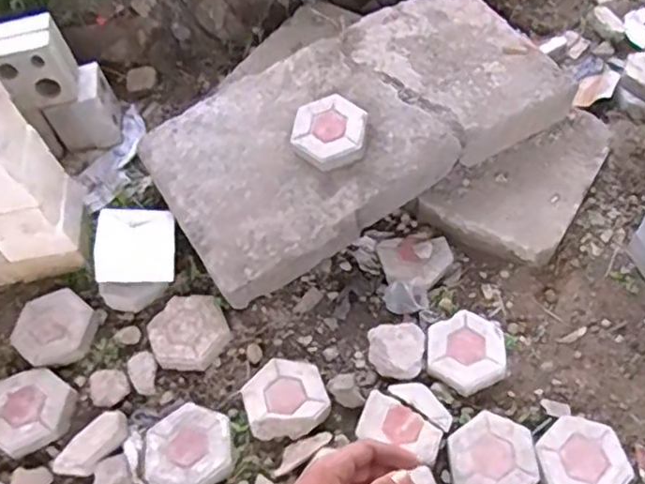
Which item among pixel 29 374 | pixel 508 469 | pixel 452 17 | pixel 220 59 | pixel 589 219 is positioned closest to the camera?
pixel 508 469

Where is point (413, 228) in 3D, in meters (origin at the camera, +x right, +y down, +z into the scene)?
(0.273, -0.040, 1.854)

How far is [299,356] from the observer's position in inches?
66.00

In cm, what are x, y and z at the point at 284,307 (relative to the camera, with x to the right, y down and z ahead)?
(-10.3, 17.9, 173.5)

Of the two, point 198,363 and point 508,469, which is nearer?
point 508,469

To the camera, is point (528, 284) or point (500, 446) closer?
point (500, 446)

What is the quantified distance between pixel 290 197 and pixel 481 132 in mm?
563

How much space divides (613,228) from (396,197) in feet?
2.170

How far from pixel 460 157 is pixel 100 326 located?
1.104 meters

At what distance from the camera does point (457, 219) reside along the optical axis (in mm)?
1823

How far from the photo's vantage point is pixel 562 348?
1.630 m

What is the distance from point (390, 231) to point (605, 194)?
26.15 inches

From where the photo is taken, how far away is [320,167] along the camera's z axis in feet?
5.719

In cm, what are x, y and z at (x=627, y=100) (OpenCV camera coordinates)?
(100.9, -46.7, 201.3)

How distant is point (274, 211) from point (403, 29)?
75.2cm

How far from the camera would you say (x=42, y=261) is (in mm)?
1817

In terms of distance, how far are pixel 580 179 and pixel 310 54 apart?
2.952 feet

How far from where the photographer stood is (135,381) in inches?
64.22

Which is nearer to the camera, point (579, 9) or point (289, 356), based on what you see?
point (289, 356)

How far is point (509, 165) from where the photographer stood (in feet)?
6.084

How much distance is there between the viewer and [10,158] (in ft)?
4.961

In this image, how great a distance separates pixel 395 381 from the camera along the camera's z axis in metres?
1.575

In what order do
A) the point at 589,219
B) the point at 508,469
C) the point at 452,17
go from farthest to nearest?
the point at 452,17 > the point at 589,219 > the point at 508,469
